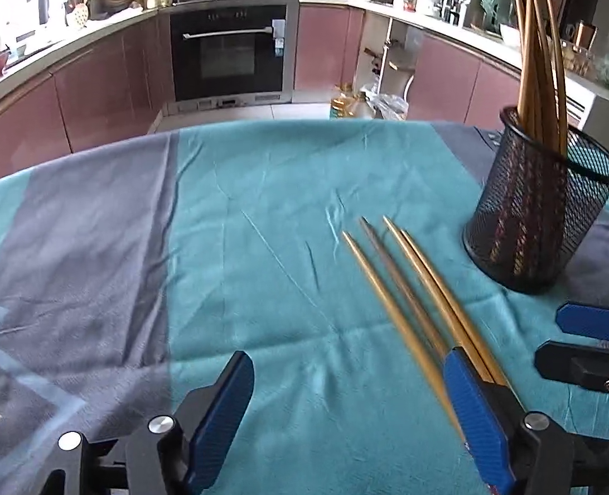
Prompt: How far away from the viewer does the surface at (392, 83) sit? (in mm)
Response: The surface at (392, 83) sits about 1545 millimeters away.

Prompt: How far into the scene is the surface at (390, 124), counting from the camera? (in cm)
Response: The camera is 32.9 centimeters from the surface at (390, 124).

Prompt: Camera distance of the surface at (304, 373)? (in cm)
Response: Approximately 15.2 centimeters.

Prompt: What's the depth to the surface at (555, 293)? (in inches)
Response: The surface at (555, 293) sits about 7.4 inches away.

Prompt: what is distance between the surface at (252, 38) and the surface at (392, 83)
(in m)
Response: It comes to 1.020 meters.

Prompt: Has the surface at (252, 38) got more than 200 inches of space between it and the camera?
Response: no

